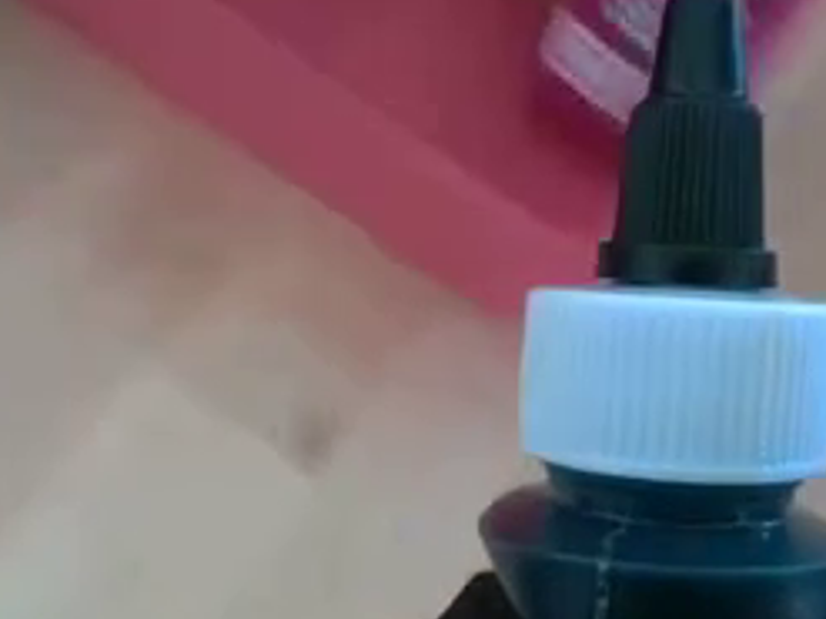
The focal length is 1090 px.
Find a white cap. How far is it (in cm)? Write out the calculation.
Pixel: (683, 379)
Opposite edges: (676, 479), (684, 289)
Apparent size = √((684 - 676)² + (479 - 289)²) = 190 px
Actual size ≈ 1.4 cm
Distance from the camera = focal length × actual size / apparent size = 1090 × 1.4 / 190 = 8.0 cm
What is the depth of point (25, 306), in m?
0.249
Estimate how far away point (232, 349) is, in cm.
25.5
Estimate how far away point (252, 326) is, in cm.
25.8
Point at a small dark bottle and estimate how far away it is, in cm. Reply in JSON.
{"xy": [673, 577], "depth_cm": 7.9}
